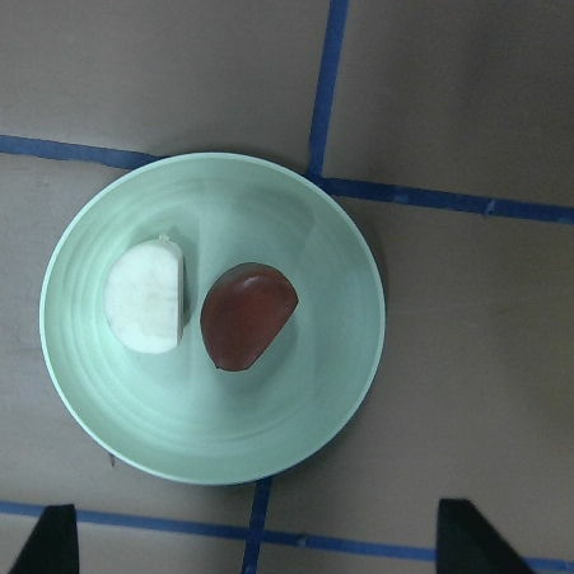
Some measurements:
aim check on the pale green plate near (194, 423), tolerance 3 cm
no
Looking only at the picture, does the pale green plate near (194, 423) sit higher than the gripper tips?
yes
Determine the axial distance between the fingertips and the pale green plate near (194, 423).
216 mm
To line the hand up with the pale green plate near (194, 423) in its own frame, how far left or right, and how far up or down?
left by 22 mm; down by 41 mm
